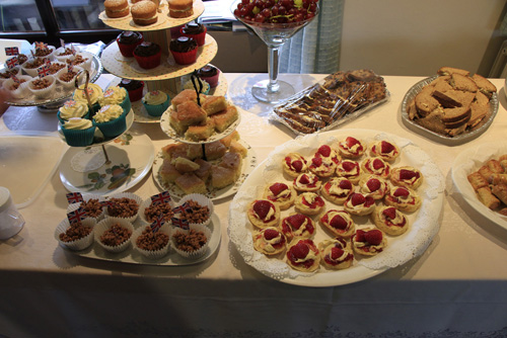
> What's the distance between the dessert tray located at (x=361, y=265) and the plate of pastries located at (x=338, y=208) in cm? A rough figure will do. Leave out the unit.
14
> Where along the depth axis is the plate of pastries located at (x=338, y=208), counting from the camera in cm? A rough figure will do. Leave out the unit.
97
> Estimate the distance from the camera to the mini cupcake located at (x=114, y=234). (in cm) A rough figure will do. Leave out the unit.
89
